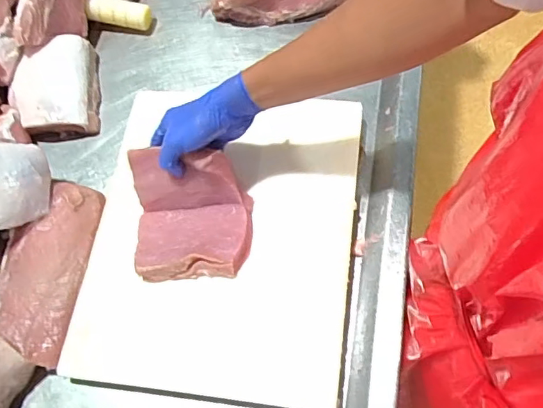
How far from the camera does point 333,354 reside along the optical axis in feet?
1.76

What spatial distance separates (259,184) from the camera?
613 millimetres

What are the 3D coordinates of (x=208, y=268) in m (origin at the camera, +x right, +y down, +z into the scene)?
(-0.070, 0.072, 0.564)

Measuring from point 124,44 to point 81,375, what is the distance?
47.8 cm

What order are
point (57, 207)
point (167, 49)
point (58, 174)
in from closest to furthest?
point (57, 207) < point (58, 174) < point (167, 49)

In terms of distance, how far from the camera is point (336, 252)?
58.3 centimetres

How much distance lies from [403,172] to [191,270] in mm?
279

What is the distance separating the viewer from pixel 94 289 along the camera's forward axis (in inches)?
22.81

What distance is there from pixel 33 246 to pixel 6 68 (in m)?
0.26

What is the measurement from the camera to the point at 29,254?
58.9 cm

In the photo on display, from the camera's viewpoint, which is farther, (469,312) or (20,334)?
(20,334)

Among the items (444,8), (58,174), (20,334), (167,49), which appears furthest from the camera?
(167,49)

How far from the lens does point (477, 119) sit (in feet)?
4.99

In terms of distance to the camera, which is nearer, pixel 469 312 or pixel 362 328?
pixel 469 312

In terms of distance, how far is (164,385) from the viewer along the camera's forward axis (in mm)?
538

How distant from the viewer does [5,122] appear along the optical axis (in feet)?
2.17

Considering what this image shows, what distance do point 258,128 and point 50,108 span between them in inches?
11.00

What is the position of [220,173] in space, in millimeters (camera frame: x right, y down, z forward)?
(-56, -34, 556)

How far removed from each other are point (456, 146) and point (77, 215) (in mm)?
1193

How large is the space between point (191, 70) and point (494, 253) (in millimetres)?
543

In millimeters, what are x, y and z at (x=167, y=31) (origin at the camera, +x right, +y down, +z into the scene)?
(-158, -261, 763)

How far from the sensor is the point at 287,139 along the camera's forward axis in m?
0.63

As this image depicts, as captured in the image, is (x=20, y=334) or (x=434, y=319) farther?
(x=20, y=334)
